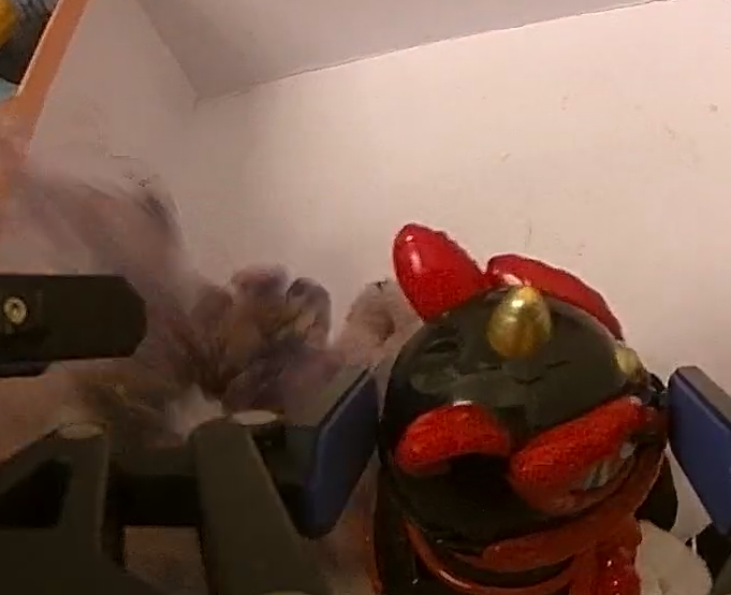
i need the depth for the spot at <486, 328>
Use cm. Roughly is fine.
12 centimeters

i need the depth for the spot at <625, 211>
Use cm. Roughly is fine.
29 centimeters

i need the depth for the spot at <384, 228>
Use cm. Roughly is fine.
32 centimeters

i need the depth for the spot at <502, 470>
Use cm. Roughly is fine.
11 centimeters

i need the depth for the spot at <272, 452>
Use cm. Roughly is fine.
10 centimeters

